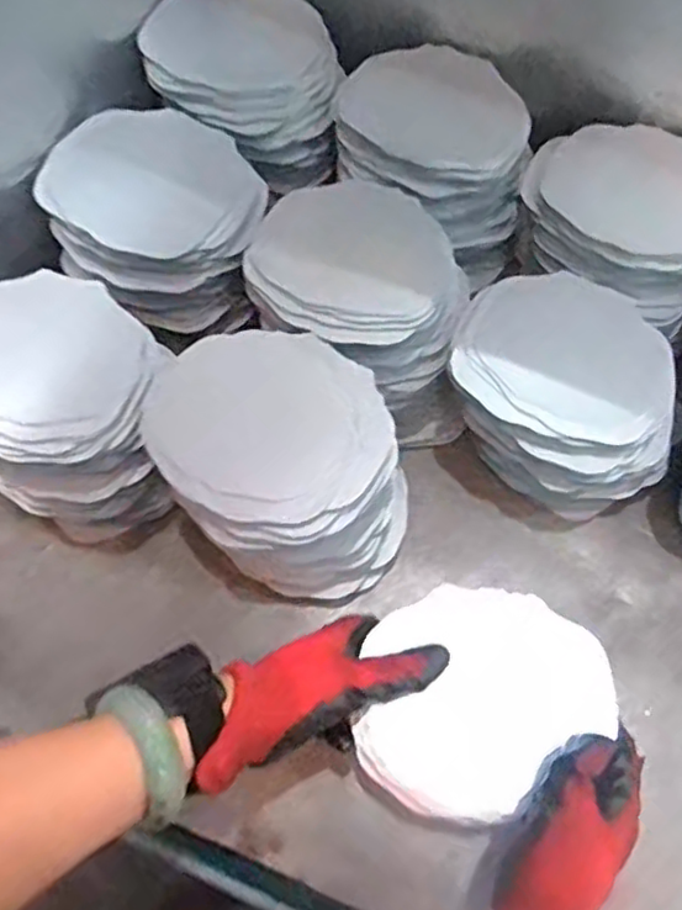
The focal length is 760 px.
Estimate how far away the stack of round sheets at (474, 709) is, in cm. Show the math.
Edge pixels: (352, 725), (619, 723)
True span ≈ 17.6 cm
Span in pixels = √((619 - 352)² + (725 - 723)²) = 267 px
Depth = focal length × true span / span in pixels = 760 × 17.6 / 267 = 50.1 cm
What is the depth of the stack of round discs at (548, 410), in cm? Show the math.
Edge pixels: (561, 271), (562, 518)
True span ≈ 21.1 cm
Span in pixels = √((562 - 561)² + (518 - 271)²) = 247 px
Depth = focal length × true span / span in pixels = 760 × 21.1 / 247 = 64.9 cm
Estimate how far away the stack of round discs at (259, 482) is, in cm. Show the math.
Edge pixels: (280, 331), (280, 595)
True span ≈ 21.0 cm
Span in pixels = 595 - 331 = 264 px
Depth = focal length × true span / span in pixels = 760 × 21.0 / 264 = 60.5 cm
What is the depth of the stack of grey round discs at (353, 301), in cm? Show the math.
Edge pixels: (401, 192), (401, 447)
True span ≈ 22.2 cm
Span in pixels = 447 - 192 = 255 px
Depth = focal length × true span / span in pixels = 760 × 22.2 / 255 = 66.2 cm
